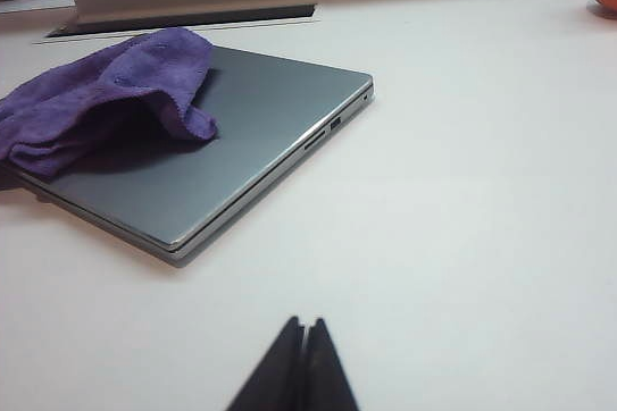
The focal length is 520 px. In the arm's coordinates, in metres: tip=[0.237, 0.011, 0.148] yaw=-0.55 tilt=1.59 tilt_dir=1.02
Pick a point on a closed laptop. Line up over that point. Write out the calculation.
Closed laptop: pixel (248, 152)
Spot straight below the gripper: below the picture
Offset right in the picture ≈ -0.085 m
Offset up in the picture ≈ 0.244 m
Picture right, in the arm's axes = (cos(yaw), sin(yaw)) = (cos(-0.55), sin(-0.55)) = (0.853, -0.523)
Picture up, in the arm's axes = (-sin(yaw), cos(yaw)) = (0.523, 0.853)
Move = offset right × picture right + offset up × picture up = -0.085 × (0.853, -0.523) + 0.244 × (0.523, 0.853) = (0.055, 0.253) m
Goal = tip + move = (0.237, 0.011) + (0.055, 0.253) = (0.292, 0.264) m
Length of the move = √(0.055² + 0.253²) = 0.259 m
Lined up before the move (within 0.02 m)? 0.259 ≥ 0.02, so no
